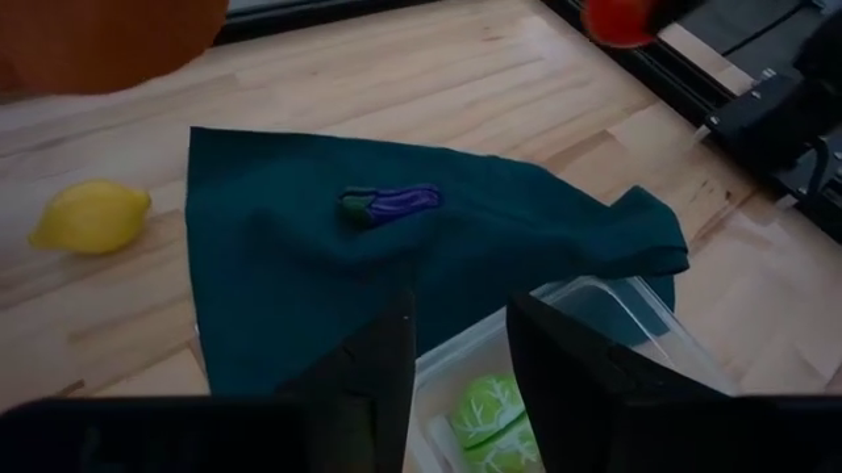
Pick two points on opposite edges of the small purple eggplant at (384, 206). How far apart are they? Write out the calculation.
Physical span ≈ 6.7 cm
Endpoints: (342, 209), (440, 203)
Span in the image = √((440 - 342)² + (209 - 203)²) = 98 px
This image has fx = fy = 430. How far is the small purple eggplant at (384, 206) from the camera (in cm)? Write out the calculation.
Depth = focal length · physical span / span in the image = 430 · 6.7 / 98 = 29.4 cm
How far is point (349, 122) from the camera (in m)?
0.37
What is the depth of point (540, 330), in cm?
8.3
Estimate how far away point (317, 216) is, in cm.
29.2
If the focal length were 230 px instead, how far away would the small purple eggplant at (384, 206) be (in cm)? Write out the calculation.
Depth = focal length · physical span / span in the image = 230 · 6.7 / 98 = 15.7 cm
